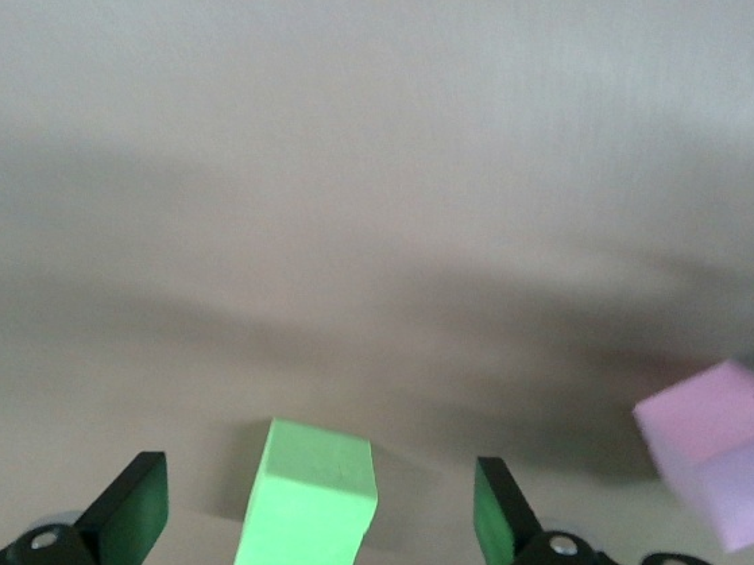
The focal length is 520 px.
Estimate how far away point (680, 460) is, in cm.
27.2
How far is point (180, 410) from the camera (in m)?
0.303
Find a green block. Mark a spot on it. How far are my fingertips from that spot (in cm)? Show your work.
Where the fingertips would meet: at (322, 482), depth ≈ 16.4 cm
Green block: at (308, 506), depth ≈ 25.3 cm
Forward = object depth − fingertip depth = 25.3 − 16.4 = 8.9 cm
Right of the fingertips ≈ -1.2 cm
Down from the fingertips ≈ 4.5 cm
Total distance = √(forward² + right² + down²) = √(8.9² + (-1.2)² + 4.5²) = 10.0 cm
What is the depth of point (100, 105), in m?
0.254
